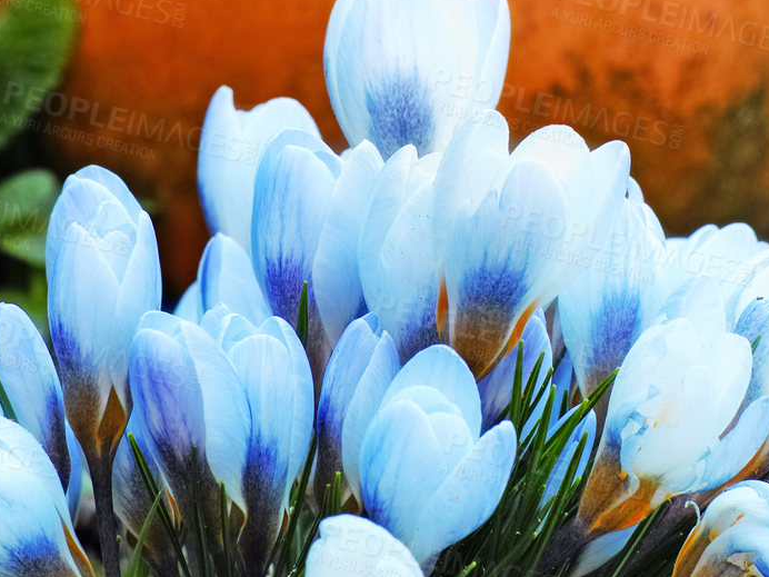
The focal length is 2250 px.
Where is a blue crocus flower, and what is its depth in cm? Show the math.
Location: (97, 299)
Edge pixels: (93, 473), (101, 168)
Size in pixels = √((101 - 93)² + (473 - 168)²) = 305 px
True size ≈ 5.0 cm
Distance from the camera = focal length × true size / size in pixels = 2250 × 5.0 / 305 = 36.9 cm
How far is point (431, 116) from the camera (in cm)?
38.6
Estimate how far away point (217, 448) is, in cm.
35.7
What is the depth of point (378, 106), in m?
0.387
